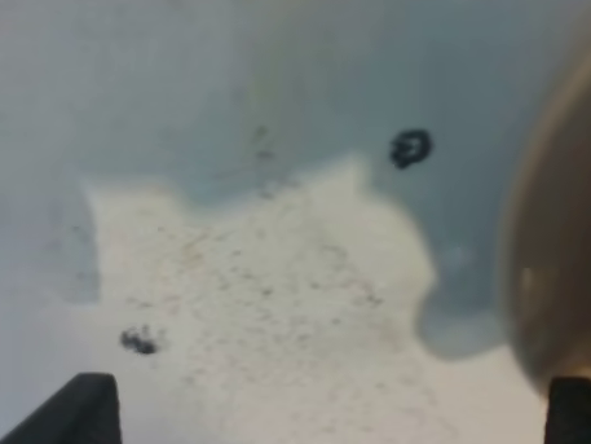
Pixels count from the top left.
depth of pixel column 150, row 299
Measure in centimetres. 14 centimetres
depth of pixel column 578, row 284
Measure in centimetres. 14 centimetres
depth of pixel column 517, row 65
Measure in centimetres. 13 centimetres
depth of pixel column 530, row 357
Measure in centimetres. 15 centimetres
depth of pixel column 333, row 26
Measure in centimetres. 12 centimetres
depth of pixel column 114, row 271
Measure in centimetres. 14 centimetres
